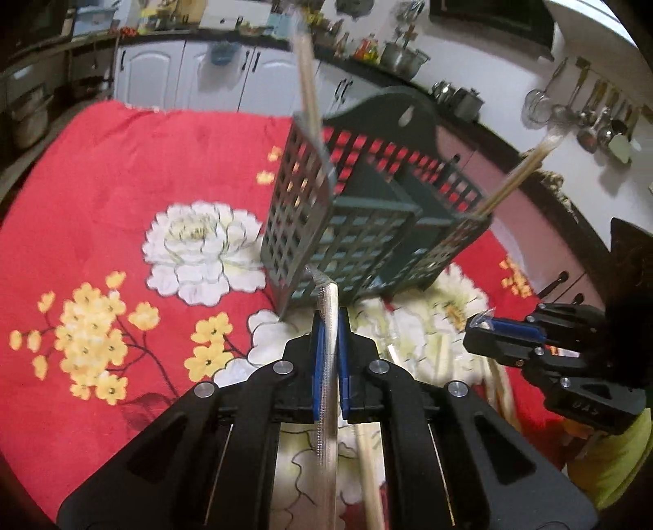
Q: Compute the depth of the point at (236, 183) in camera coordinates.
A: It's roughly 10.0 inches from the lens.
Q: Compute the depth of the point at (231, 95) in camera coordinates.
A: It's roughly 46.6 inches from the lens.
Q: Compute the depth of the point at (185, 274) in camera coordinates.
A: It's roughly 6.6 inches from the lens.
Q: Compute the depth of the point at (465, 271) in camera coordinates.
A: It's roughly 12.0 inches from the lens.
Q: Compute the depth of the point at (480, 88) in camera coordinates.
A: It's roughly 34.3 inches from the lens.
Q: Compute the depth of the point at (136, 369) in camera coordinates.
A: It's roughly 4.4 inches from the lens.
